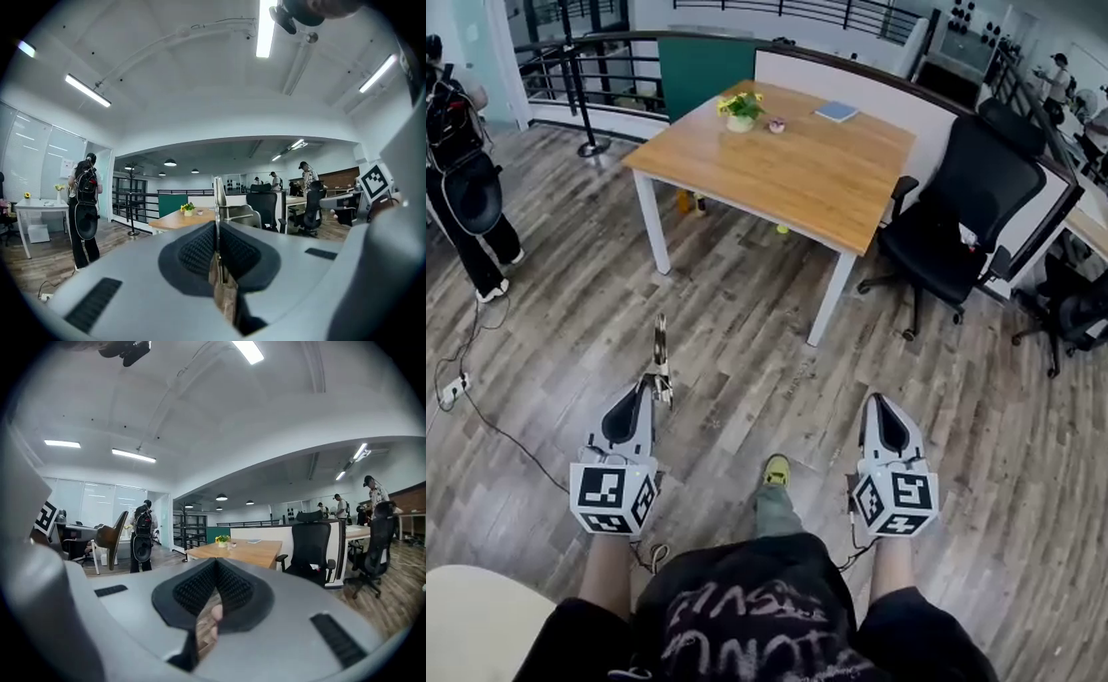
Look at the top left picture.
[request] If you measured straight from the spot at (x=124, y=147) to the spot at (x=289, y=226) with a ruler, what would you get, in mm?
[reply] It comes to 5190 millimeters.
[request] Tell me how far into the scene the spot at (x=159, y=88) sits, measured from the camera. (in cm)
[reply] Looks like 214.8 centimeters.
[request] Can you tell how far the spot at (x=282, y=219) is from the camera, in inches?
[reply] Roughly 45.1 inches.
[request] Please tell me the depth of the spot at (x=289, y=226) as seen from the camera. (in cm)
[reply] It's 187.6 centimeters away.
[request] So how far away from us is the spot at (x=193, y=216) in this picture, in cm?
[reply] I'd estimate 120.9 centimeters.
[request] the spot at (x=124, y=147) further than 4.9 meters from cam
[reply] No.
